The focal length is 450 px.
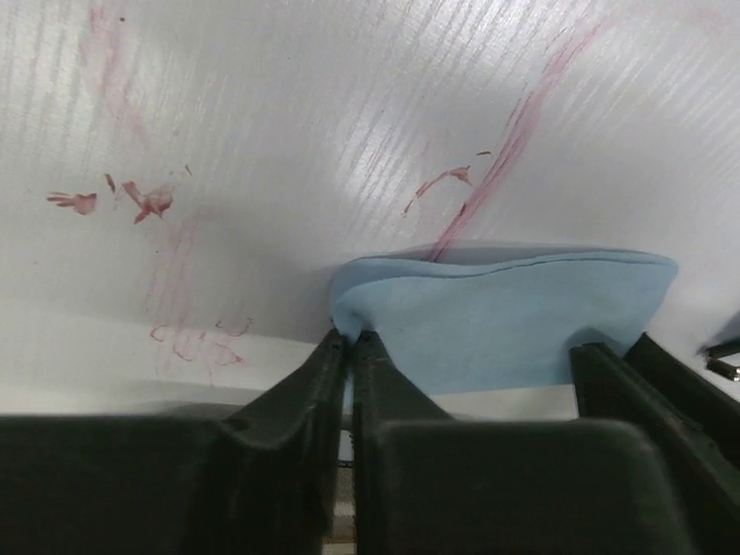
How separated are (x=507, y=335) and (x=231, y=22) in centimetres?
13.2

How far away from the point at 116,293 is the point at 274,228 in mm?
46

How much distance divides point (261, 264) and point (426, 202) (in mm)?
48

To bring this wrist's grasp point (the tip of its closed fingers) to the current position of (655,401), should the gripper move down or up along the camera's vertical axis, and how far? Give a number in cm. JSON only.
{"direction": "down", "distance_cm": 2.1}

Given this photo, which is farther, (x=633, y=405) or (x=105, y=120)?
(x=633, y=405)

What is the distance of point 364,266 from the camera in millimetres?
132

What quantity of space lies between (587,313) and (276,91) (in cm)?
13.4

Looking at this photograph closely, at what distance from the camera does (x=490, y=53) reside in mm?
101

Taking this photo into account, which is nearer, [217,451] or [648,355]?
[217,451]

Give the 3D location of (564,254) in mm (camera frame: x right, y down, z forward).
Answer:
(63, -9, 147)

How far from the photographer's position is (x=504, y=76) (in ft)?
0.34

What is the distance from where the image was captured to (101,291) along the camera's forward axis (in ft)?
0.39

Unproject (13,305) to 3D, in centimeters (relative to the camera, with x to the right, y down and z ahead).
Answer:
(-9.3, 0.6, 11.6)

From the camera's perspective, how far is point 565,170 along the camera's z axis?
126mm

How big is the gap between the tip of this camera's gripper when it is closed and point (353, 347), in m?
0.02

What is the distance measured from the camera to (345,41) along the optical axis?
0.09 meters

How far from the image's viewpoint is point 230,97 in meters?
0.10

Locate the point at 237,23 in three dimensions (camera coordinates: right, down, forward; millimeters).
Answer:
(-26, -50, 87)

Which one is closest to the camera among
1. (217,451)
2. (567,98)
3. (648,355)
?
(217,451)

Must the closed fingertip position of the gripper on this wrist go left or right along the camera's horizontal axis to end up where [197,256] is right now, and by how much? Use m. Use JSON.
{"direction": "left", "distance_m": 0.040}

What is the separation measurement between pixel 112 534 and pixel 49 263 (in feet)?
0.34

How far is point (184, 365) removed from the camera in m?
0.14

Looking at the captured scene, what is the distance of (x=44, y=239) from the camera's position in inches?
4.18

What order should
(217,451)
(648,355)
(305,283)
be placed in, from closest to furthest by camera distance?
(217,451)
(305,283)
(648,355)

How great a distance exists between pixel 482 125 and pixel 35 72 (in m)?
0.10

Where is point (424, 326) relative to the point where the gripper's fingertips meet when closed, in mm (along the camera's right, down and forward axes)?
(24, -4, 7)
